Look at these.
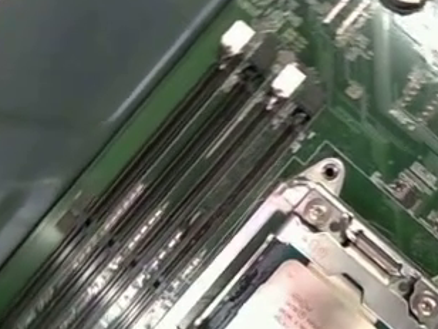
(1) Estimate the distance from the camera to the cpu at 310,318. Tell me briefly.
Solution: 18 centimeters, roughly.
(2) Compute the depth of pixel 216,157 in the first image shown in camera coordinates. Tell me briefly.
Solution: It's 19 centimeters away.
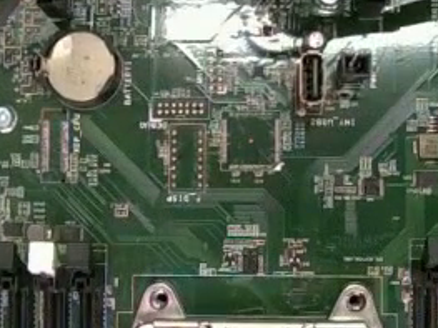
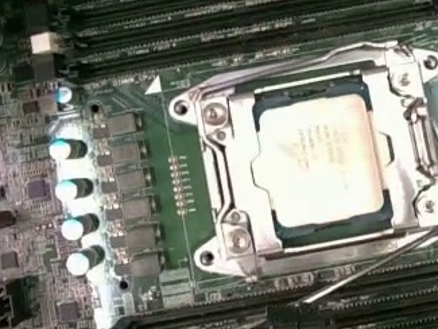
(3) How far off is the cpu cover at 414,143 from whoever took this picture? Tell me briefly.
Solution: Looks like 19 centimeters.
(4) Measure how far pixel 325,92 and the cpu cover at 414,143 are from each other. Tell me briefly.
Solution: Around 4 centimeters.
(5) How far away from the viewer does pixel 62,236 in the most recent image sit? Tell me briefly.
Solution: Around 20 centimeters.
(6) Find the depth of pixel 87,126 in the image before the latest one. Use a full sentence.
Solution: The camera is 19 centimeters from pixel 87,126 in the image before the latest one.
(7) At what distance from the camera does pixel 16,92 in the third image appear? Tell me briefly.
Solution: Somewhere near 21 centimeters.
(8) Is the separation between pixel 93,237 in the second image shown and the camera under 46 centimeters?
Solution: yep
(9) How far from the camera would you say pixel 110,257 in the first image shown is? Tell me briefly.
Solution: Estimated at 19 centimeters.
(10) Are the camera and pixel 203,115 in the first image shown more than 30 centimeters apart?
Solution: nope
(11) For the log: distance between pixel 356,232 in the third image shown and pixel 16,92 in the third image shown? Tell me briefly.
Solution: About 14 centimeters, straight-line.
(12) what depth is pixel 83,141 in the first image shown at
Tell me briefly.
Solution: Close to 18 centimeters.
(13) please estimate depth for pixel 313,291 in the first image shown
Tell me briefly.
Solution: Its depth is about 18 centimeters.
